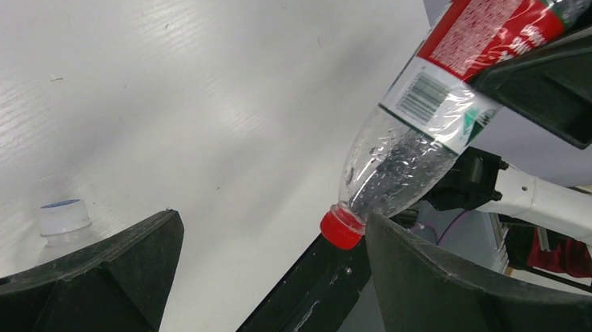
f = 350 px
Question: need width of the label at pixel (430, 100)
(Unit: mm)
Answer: 36 mm.

